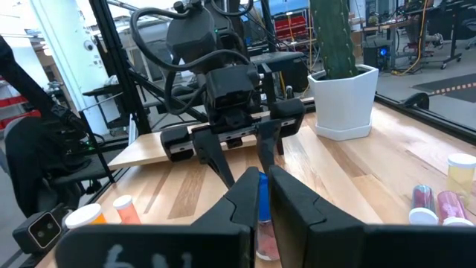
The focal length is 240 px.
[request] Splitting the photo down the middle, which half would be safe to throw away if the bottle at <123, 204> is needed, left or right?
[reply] right
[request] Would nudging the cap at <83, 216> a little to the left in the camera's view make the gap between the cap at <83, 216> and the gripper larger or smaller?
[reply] larger
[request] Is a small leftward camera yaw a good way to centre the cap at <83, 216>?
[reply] yes
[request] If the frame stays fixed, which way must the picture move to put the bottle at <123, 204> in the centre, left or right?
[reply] right
